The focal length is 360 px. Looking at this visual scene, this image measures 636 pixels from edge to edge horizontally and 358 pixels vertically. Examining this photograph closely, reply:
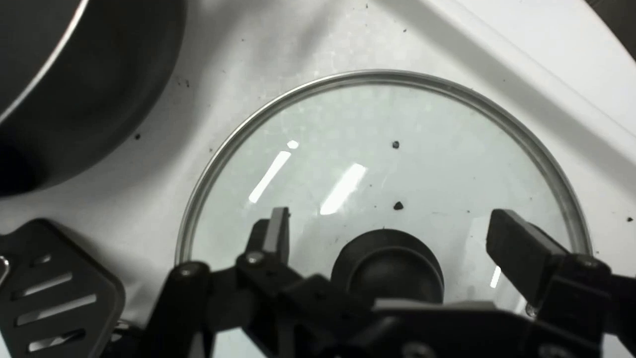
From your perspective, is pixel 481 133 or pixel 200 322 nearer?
pixel 200 322

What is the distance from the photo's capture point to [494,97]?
0.755 feet

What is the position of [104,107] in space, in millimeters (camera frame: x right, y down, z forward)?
(-105, -35, 178)

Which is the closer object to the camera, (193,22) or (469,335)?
(469,335)

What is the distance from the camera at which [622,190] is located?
0.223 metres

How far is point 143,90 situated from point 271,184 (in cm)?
9.0

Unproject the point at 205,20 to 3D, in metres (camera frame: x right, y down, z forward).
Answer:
(-0.075, -0.107, 0.244)

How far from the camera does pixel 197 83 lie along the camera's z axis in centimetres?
24.3

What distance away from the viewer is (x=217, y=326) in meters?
0.111

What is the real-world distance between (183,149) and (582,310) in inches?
8.75

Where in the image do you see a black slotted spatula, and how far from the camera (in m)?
(54, 294), 0.211 m

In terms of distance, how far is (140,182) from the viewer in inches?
9.49

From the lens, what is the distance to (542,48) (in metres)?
0.233

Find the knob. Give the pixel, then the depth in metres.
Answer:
(392, 264), 0.177 metres

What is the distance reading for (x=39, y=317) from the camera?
210 mm

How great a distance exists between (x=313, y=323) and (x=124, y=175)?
206 mm

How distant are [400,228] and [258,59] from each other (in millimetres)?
144

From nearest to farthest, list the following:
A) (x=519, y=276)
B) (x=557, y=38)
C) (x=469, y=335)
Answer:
(x=469, y=335) → (x=519, y=276) → (x=557, y=38)

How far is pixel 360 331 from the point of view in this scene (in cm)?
8.1
